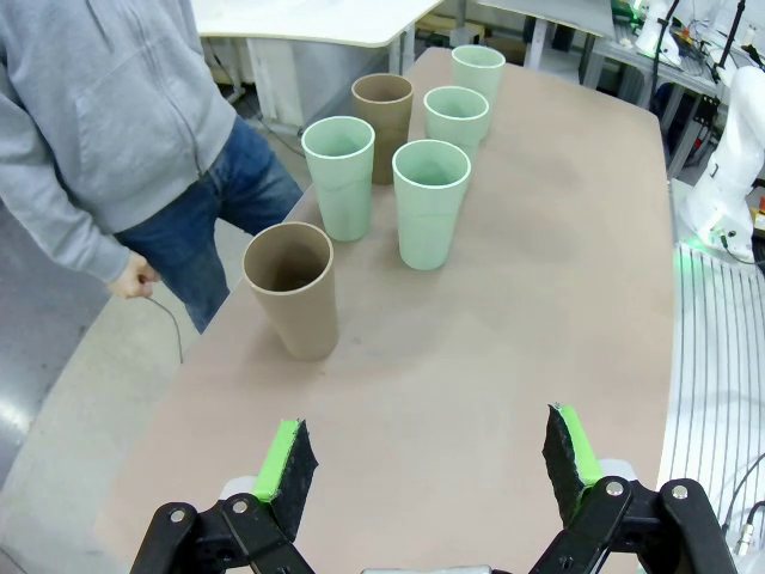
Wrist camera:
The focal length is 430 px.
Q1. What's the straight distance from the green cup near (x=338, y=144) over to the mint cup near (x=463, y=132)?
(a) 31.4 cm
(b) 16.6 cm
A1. b

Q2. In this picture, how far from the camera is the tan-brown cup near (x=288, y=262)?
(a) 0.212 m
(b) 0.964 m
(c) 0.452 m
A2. c

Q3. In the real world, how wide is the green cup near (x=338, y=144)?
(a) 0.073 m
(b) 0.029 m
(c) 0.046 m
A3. a

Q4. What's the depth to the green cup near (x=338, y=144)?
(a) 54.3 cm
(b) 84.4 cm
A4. a

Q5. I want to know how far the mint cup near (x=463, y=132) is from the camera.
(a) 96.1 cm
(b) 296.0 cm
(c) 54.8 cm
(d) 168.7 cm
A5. c

